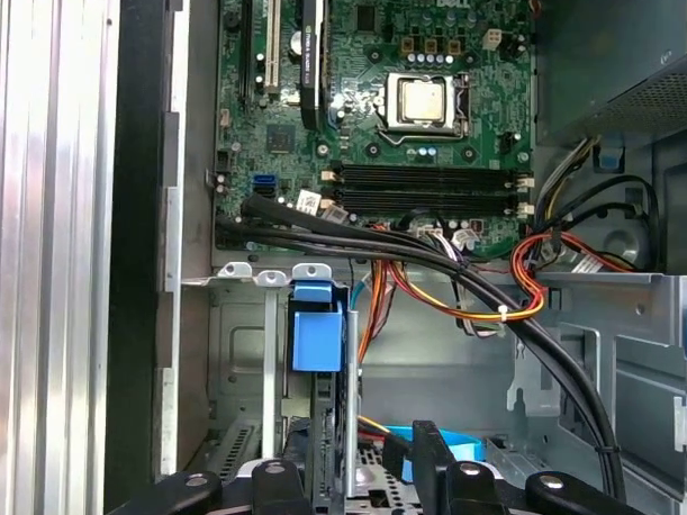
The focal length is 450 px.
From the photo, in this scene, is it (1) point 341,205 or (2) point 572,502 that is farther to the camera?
(1) point 341,205

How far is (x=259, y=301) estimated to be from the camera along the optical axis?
0.35 meters

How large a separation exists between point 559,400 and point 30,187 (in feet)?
1.39

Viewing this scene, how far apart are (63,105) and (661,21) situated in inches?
15.88

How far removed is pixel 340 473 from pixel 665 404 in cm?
20.7

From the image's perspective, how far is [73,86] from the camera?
0.35 meters

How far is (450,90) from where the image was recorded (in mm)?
346

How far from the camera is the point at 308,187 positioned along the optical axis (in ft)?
1.11

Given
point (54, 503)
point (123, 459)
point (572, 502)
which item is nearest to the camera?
point (572, 502)

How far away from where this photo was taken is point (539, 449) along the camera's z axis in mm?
332

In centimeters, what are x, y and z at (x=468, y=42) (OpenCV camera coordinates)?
(9.9, -17.1, 35.3)

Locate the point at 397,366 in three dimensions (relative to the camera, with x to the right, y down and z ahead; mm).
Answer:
(43, 87, 356)

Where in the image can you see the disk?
(328, 419)

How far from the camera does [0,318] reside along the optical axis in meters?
0.34

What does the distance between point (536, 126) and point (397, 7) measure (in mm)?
147

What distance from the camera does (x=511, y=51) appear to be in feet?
1.15

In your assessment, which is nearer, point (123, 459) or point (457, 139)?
point (123, 459)

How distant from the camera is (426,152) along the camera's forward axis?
0.35m
